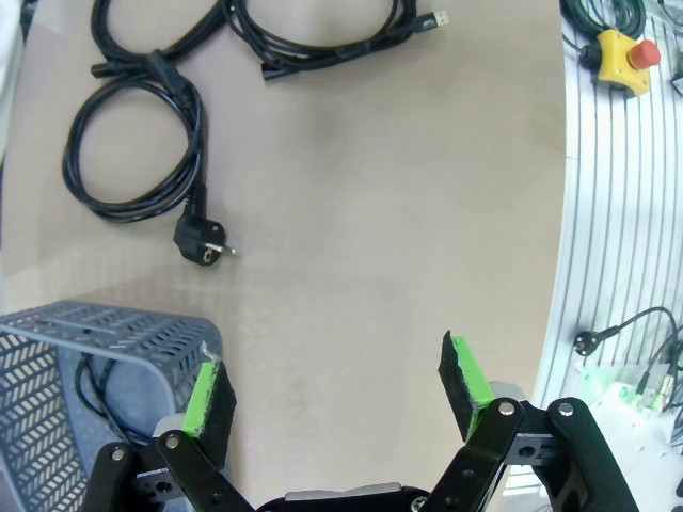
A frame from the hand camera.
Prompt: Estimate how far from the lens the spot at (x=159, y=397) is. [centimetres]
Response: around 33.7 cm

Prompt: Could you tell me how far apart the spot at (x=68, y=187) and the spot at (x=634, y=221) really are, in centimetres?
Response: around 70.5 cm

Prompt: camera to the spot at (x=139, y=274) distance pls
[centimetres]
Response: around 32.7 cm

